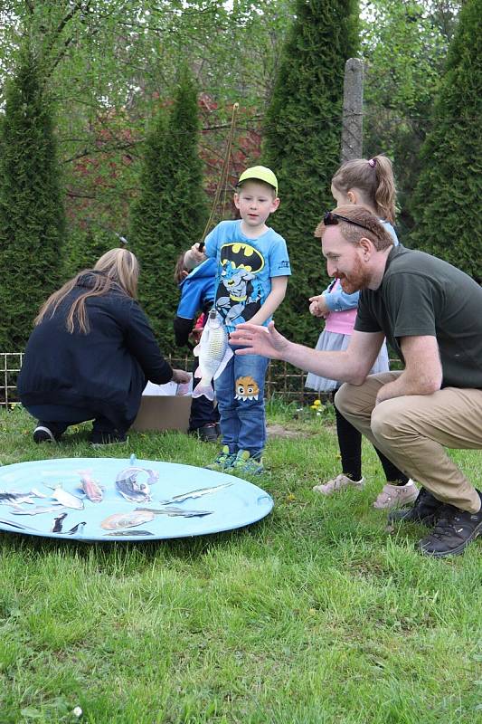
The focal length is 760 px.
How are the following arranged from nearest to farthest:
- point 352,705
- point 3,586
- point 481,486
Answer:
point 352,705 → point 3,586 → point 481,486

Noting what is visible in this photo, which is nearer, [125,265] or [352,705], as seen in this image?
[352,705]

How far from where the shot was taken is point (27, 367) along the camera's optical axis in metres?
4.72

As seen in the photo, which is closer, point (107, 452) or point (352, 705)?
point (352, 705)

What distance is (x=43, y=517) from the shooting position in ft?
10.2

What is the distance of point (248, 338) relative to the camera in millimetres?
3129

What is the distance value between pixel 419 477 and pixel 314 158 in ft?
14.4

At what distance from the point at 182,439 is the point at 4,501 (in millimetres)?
1803

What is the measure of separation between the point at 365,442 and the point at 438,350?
2.37 metres

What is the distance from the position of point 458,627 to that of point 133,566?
3.74 feet

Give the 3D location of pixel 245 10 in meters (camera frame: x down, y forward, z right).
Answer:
(-4.22, 9.14, 0.05)

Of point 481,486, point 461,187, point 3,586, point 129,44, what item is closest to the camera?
point 3,586

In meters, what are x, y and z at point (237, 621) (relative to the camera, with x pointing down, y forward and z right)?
(0.79, 2.33, -0.01)

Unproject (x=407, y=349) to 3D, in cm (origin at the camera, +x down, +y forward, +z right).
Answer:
(-5, 287, 63)

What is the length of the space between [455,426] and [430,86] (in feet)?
31.1

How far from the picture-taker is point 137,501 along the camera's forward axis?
133 inches

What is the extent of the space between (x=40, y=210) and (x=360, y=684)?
6.06 meters

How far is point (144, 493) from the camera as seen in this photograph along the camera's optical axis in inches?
136

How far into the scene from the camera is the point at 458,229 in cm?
650

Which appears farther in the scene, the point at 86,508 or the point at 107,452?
the point at 107,452

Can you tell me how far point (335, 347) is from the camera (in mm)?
3996

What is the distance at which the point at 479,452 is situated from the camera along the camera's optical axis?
15.5 ft

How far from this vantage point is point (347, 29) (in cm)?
669
